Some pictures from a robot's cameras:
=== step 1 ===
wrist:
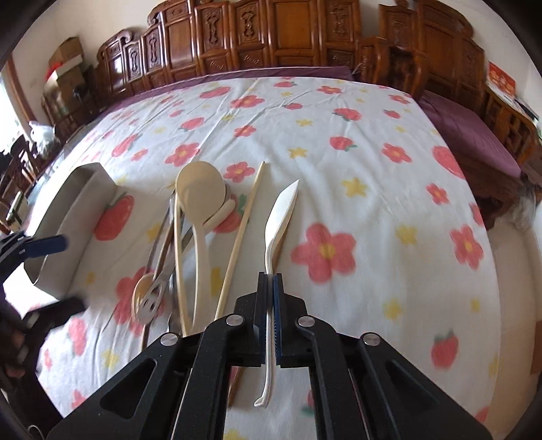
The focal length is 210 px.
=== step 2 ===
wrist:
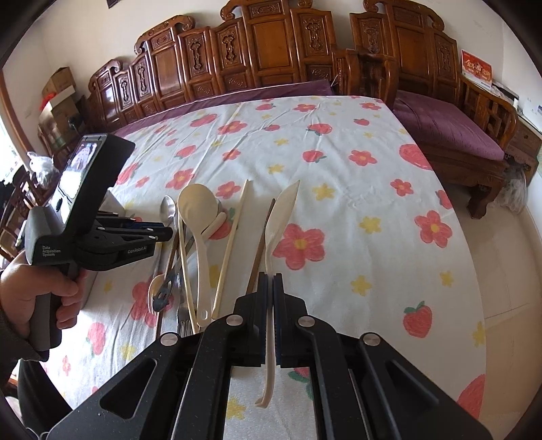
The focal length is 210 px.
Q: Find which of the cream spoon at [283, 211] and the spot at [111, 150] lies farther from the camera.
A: cream spoon at [283, 211]
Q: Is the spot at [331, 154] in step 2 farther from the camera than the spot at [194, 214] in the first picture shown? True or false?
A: True
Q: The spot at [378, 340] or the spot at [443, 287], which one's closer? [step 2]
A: spot at [378, 340]
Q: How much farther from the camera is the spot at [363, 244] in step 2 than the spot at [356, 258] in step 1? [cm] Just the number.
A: 4.0
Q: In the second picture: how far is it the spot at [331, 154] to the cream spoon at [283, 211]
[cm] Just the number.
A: 18.9
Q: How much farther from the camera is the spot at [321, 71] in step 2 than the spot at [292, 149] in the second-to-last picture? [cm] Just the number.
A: 61.7
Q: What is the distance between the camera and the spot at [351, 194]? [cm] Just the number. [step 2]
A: 24.9
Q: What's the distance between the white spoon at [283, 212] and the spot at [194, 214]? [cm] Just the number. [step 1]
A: 8.1
